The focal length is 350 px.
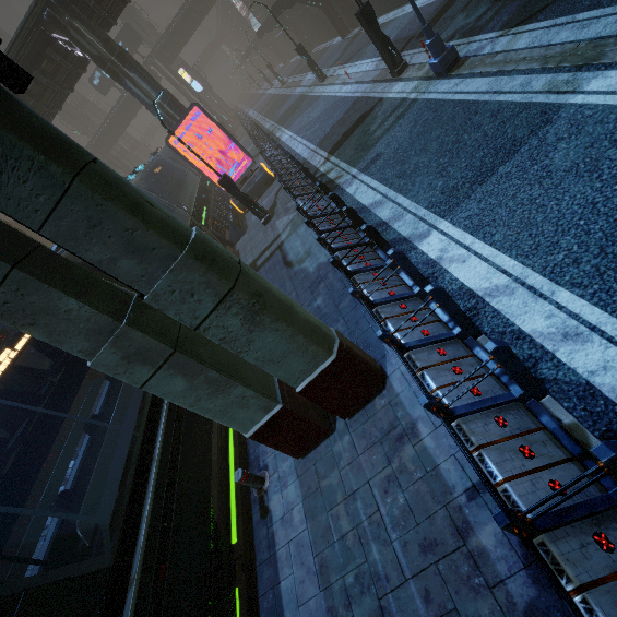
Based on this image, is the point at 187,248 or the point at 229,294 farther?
the point at 229,294

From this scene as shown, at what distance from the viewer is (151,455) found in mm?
5773

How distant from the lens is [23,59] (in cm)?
1819

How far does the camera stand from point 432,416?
4.71 meters

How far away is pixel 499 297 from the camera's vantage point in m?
4.99

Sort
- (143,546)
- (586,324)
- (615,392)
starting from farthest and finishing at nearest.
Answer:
(143,546), (586,324), (615,392)

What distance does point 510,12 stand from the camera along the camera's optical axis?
970 centimetres

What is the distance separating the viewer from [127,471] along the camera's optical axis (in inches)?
233

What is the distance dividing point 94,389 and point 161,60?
48.3 meters

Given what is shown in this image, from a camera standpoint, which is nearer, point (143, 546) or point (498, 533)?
point (498, 533)

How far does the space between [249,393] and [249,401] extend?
0.15 meters

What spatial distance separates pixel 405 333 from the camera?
4.55m

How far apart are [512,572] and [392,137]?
10.9 meters

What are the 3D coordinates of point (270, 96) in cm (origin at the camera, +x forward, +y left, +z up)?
(4224, 446, 2497)

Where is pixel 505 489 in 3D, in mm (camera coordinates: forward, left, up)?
(3007, -1753, -1617)

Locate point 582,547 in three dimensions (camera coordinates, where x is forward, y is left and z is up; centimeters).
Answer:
(254, -209, -183)

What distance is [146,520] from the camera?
190 inches

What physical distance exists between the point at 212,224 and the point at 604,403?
58.2 ft

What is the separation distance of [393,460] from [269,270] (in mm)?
8428

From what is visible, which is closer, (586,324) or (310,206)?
(586,324)

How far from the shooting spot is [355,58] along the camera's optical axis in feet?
67.4

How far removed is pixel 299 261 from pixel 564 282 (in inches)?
285

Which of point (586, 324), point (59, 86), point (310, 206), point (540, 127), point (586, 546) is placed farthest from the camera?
point (59, 86)
